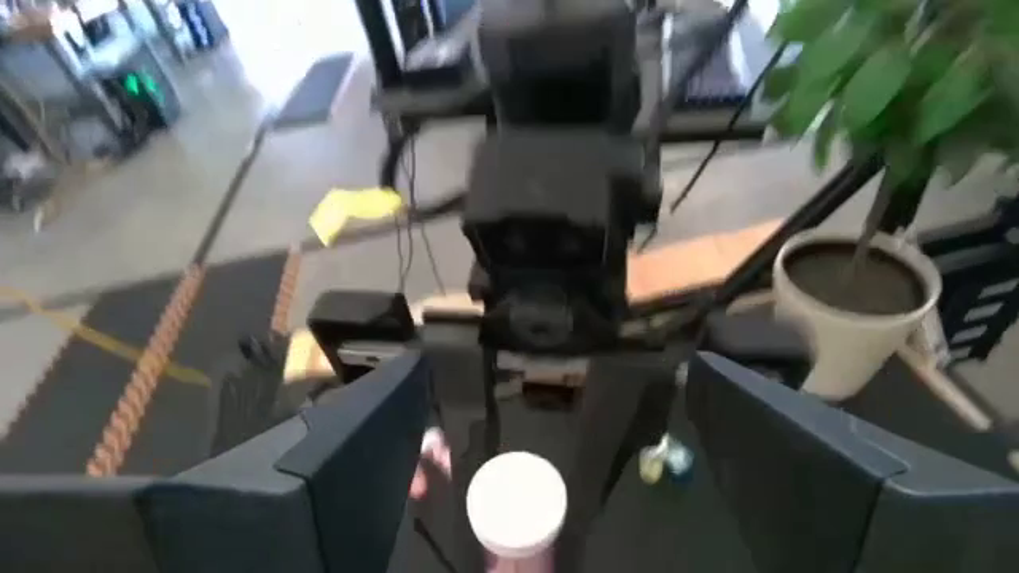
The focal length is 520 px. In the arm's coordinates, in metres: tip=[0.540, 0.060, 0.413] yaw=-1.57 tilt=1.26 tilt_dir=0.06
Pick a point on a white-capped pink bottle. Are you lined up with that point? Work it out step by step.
White-capped pink bottle: at (518, 513)
Spot straight below the gripper: (589, 526)
Offset right in the image ≈ -0.017 m
Offset up in the image ≈ -0.007 m (measured in the arm's xy plane; from this camera angle, the point appears above the landing spot)
Image right, in the arm's axes = (cos(yaw), sin(yaw)) = (cos(-1.57), sin(-1.57)) = (0.001, -1.000)
Image up, in the arm's axes = (-sin(yaw), cos(yaw)) = (1.000, 0.001)
Move = offset right × image right + offset up × image up = -0.017 × (0.001, -1.000) + (-0.007) × (1.000, 0.001) = (-0.007, 0.017) m
Target = tip + move = (0.540, 0.060) + (-0.007, 0.017) = (0.533, 0.077) m
Distance to move = √((-0.007)² + 0.017²) = 0.018 m
Lined up (within 0.02 m)? 0.018 < 0.02, so yes
